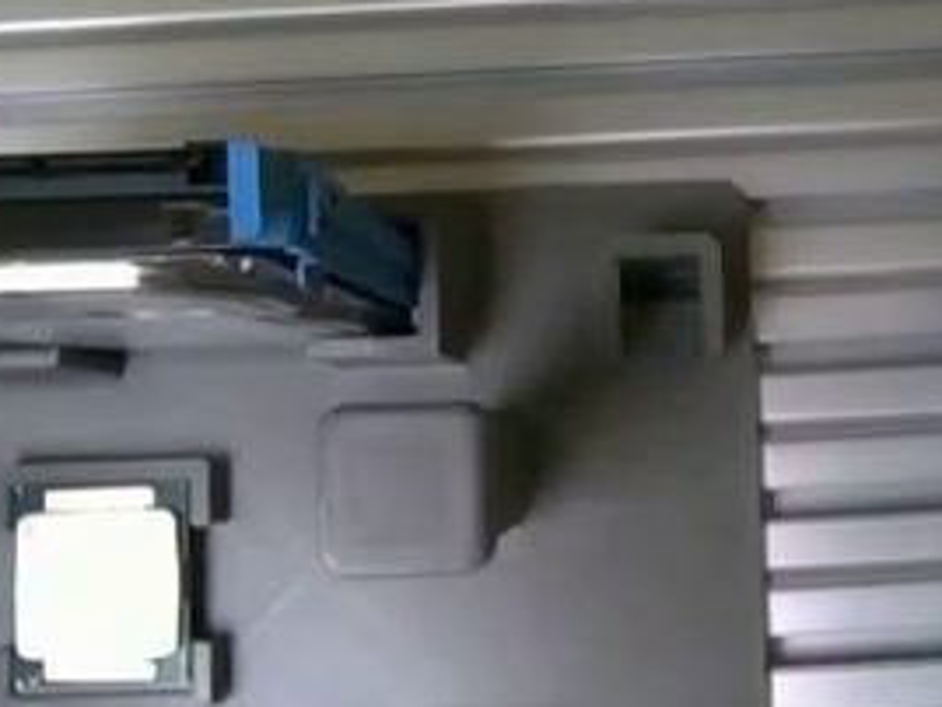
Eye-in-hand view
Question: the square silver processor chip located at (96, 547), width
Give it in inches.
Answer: roughly 1.7 inches

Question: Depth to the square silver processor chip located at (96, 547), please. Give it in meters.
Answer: roughly 0.352 meters

